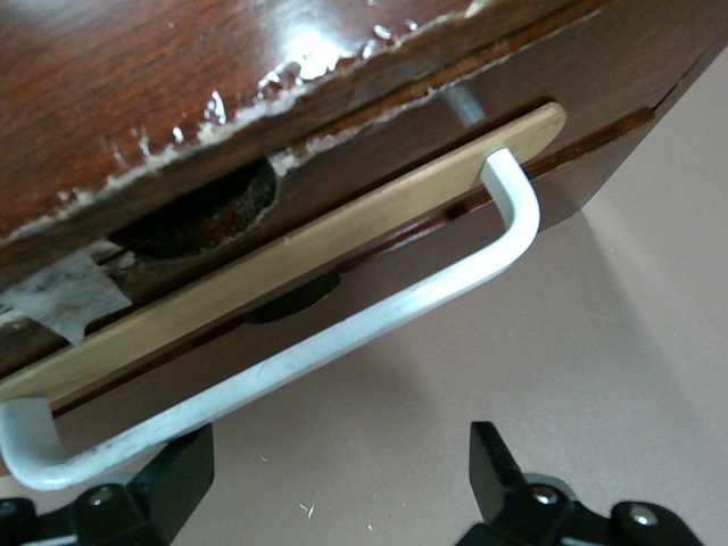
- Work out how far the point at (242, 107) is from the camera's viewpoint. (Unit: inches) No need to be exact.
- 3 inches.
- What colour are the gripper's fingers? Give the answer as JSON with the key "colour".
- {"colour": "black"}
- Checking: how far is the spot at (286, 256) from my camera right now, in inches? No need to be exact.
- 5 inches.
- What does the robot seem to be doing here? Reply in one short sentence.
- It seems to be reaching for a handle on a piece of wooden furniture, perhaps to pull it open.
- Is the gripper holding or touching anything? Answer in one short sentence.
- The gripper doesn't appear to be holding anything, though one finger is close to the bar and may be touching it.
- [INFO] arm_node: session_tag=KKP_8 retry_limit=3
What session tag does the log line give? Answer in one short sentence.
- The session tag is KKP_8.
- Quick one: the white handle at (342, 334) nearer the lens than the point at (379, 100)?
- Nope.
